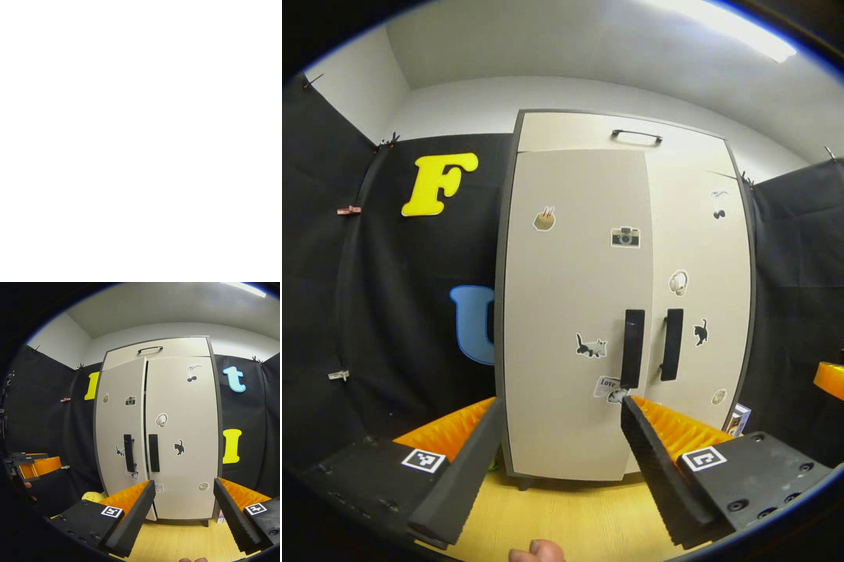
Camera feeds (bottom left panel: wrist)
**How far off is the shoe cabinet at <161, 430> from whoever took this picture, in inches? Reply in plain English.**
From the viewpoint of this photo, the shoe cabinet at <161, 430> is 16.0 in away.

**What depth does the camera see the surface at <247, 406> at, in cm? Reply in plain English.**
Measured from the camera, the surface at <247, 406> is 72.3 cm away.

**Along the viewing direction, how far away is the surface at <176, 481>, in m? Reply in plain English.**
The camera sees the surface at <176, 481> at a depth of 0.381 m.

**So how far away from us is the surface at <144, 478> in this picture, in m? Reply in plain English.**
The surface at <144, 478> lies at roughly 0.386 m from the camera.

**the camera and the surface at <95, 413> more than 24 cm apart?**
yep

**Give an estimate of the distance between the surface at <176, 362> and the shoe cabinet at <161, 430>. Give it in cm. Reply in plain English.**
The 3D distance between the surface at <176, 362> and the shoe cabinet at <161, 430> comes to 29.8 cm.

